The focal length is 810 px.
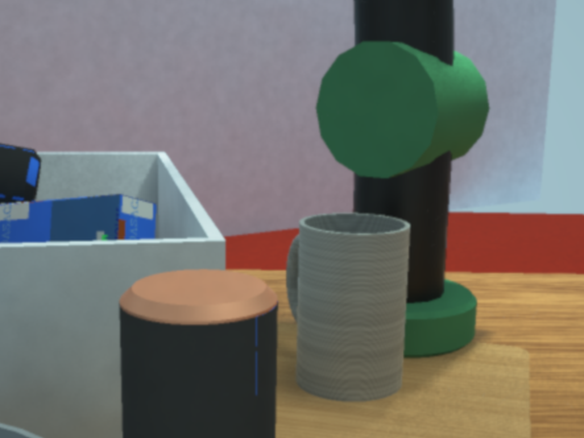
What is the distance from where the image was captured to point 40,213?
0.548m

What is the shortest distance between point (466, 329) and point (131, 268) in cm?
29.5

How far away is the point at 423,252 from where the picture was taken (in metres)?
0.601

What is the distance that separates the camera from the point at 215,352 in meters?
0.255

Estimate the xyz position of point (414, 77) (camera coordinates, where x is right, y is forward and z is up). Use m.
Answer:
(0.083, 0.551, 0.096)

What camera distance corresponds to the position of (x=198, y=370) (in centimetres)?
25.5

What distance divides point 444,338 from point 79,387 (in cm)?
28.2

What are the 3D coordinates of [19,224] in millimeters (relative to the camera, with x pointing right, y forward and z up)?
(-183, 555, -4)

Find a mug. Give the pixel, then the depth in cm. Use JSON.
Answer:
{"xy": [350, 304], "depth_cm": 50.0}

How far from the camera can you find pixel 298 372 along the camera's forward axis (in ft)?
1.756

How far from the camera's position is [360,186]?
61.1cm

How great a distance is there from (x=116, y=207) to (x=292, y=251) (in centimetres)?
13.0

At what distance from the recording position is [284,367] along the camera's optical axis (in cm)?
56.9

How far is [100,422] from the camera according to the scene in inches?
16.43
